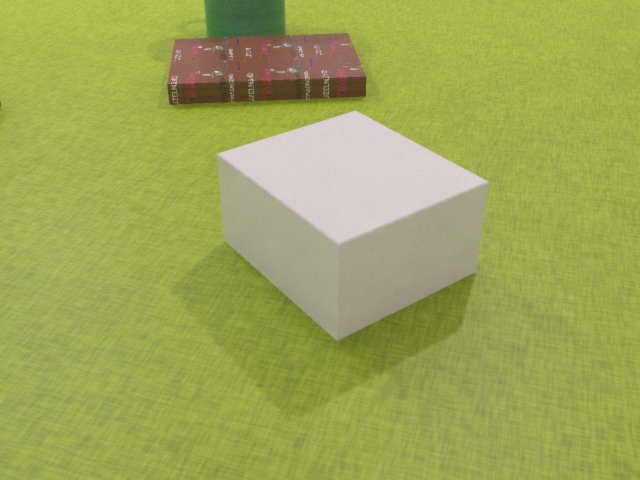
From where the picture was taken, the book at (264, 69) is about 71.6 centimetres away.
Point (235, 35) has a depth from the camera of 81.7 centimetres.
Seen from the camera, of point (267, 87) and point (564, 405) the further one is point (267, 87).
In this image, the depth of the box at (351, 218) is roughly 40.4 centimetres.
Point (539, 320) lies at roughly 43.7 centimetres from the camera.
